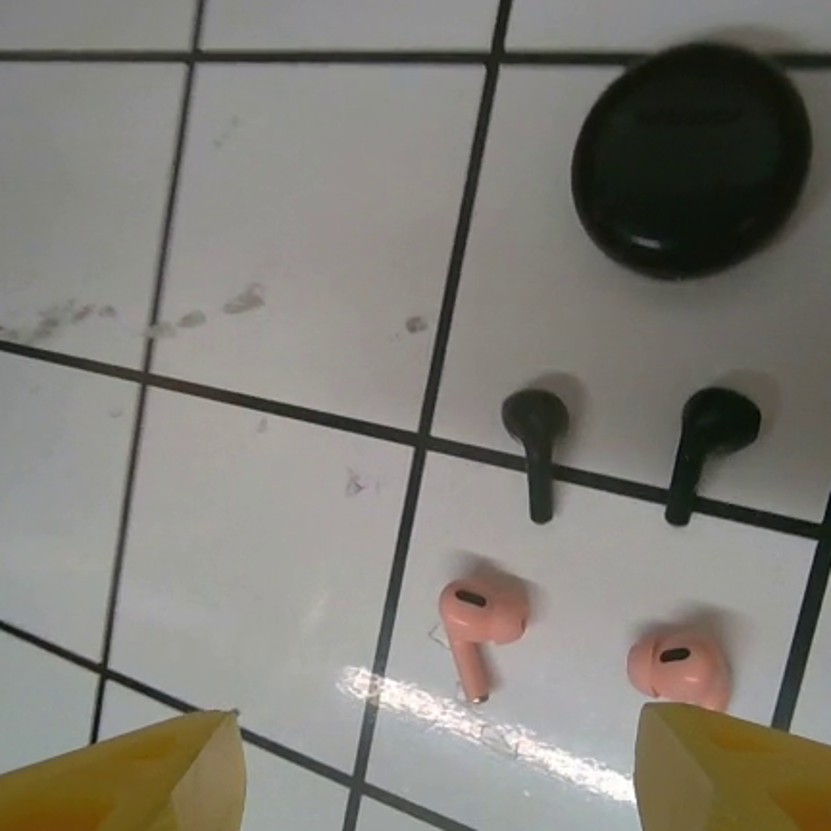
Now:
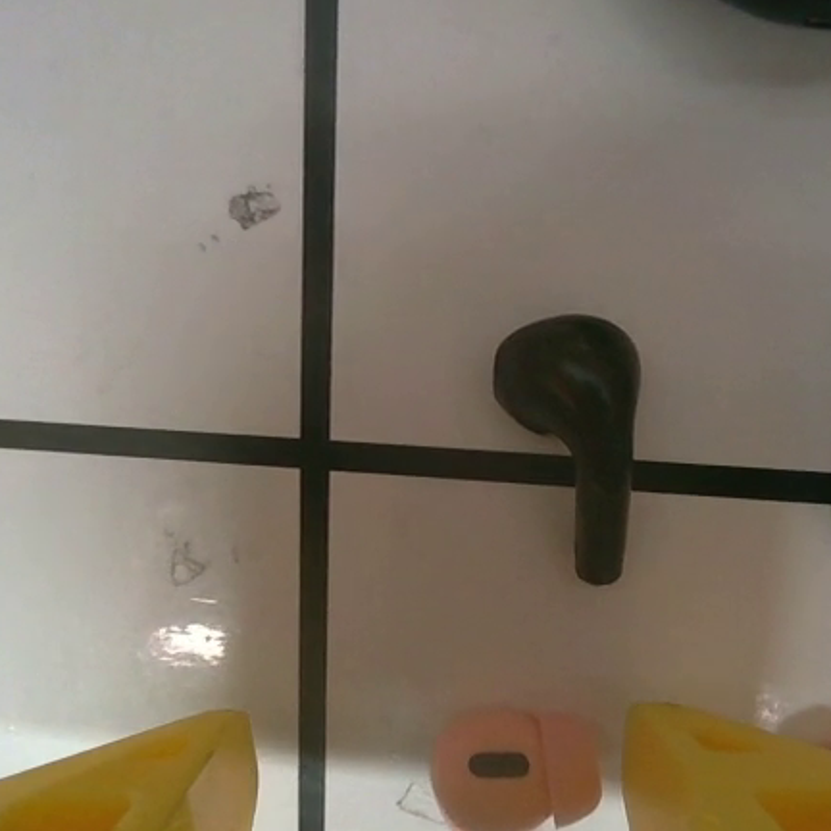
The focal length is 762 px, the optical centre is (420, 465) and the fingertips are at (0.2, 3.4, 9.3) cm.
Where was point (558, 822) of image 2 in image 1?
[498, 641]
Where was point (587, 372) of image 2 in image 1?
[538, 418]
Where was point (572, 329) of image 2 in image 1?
[537, 396]
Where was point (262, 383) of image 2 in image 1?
[405, 405]
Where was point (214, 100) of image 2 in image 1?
[408, 277]
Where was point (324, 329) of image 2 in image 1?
[436, 384]
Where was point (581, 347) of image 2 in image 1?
[539, 405]
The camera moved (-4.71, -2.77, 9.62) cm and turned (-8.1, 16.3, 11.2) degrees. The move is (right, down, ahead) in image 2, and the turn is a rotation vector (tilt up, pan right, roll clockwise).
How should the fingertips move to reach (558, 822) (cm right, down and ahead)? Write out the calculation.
Match in image 1: (498, 641)
Lens distortion: small
Corrected for the turn = (498, 641) rotated by (8.1, -16.3, -11.2) degrees = (303, 534)
Shift in y = 534 − 822 = -288 px
Pixels from centre = 534 − 465 = 69 px
Depth = (focal length × move down − pixels from centre × move ahead) / shift = (762 × (-2.77) − 69 × 9.62) / (-288) = (-2110.74 − 663.78) / (-288) = -2774.52 / (-288) = 9.6 cm
Right of the camera = (x − centre x) × depth / focal length = (558 − 420) × 9.6 / 762 = 1.7 cm
Down from the camera = (y − centre y) × depth / focal length = (822 − 465) × 9.6 / 762 = 4.5 cm
From the fingertips = (right, down, depth) − fingertips = (1.7, 4.5, 9.6) − (0.2, 3.4, 9.3) = (1.5, 1.1, 0.3) cm
Between the fingers? maybe
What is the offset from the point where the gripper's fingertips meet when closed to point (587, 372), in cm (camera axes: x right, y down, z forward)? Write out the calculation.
Match in image 1: (538, 418)
Lens distortion: small
Corrected for the turn = (538, 418) rotated by (8.1, -16.3, -11.2) degrees = (298, 307)
Shift in x = 298 − 587 = -289 px
Pixels from centre = 298 − 420 = -122 px
Depth = (focal length × move right − pixels from centre × move ahead) / shift = (762 × (-4.71) − (-122) × 9.62) / (-289) = (-3589.02 − (-1173.64)) / (-289) = -2415.38 / (-289) = 8.4 cm
Right of the camera = (x − centre x) × depth / focal length = (587 − 420) × 8.4 / 762 = 1.8 cm
Down from the camera = (y − centre y) × depth / focal length = (372 − 465) × 8.4 / 762 = -1.0 cm
From the fingertips = (right, down, depth) − fingertips = (1.8, -1.0, 8.4) − (0.2, 3.4, 9.3) = (1.6, -4.4, -0.9) cm
Between the fingers? no
